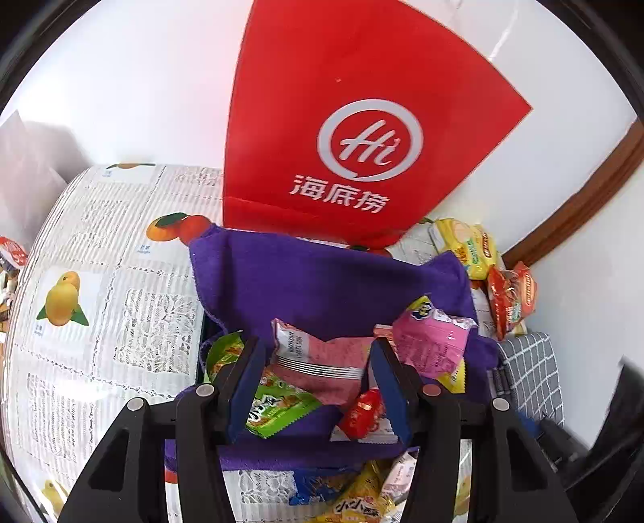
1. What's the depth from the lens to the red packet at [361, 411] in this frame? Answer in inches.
6.4in.
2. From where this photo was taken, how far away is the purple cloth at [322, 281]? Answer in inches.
10.4in.
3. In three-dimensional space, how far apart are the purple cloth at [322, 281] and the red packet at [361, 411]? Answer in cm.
14.2cm.
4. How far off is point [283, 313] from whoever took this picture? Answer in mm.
240mm.
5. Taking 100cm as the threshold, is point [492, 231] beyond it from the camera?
Nope.
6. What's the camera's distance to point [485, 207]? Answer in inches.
15.8in.
